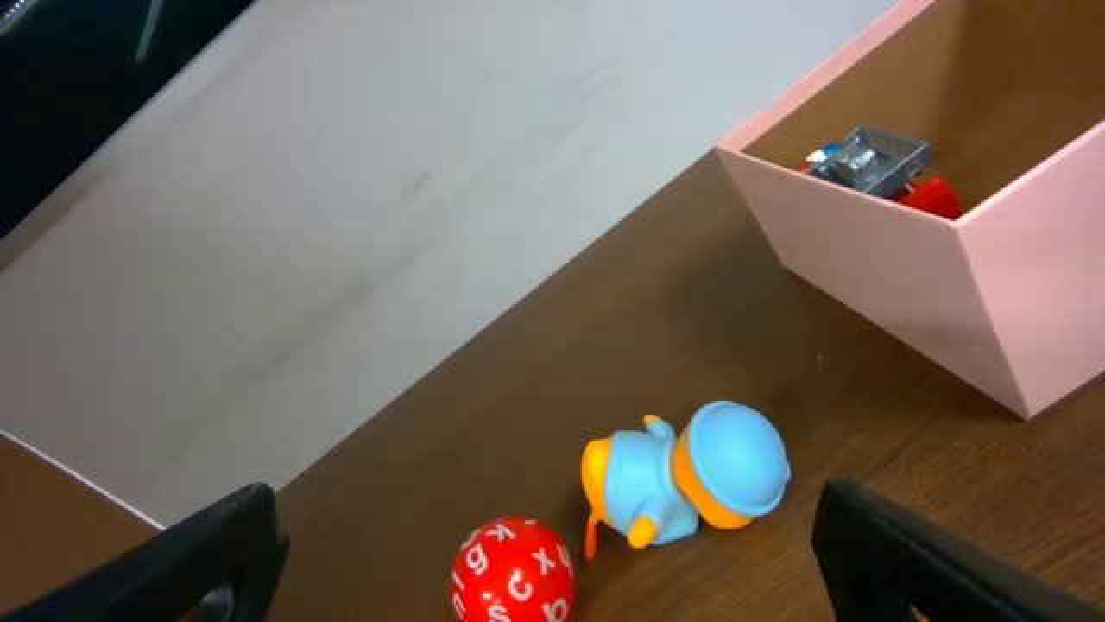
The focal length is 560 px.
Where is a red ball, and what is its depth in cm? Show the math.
Location: (511, 586)
Edges: (453, 570), (572, 570)
Size in the image = 572 - 453 = 119 px
Real size ≈ 5.9 cm
Depth = focal length * real size / size in the image = 560 * 5.9 / 119 = 27.8 cm
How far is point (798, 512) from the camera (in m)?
0.26
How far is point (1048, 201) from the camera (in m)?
0.18
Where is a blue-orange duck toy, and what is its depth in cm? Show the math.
Location: (662, 477)
Edges: (586, 494), (784, 452)
Size in the image = sqrt((784 - 586)^2 + (494 - 452)^2) = 202 px
Real size ≈ 10.1 cm
Depth = focal length * real size / size in the image = 560 * 10.1 / 202 = 28.0 cm
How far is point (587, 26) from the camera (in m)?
0.54
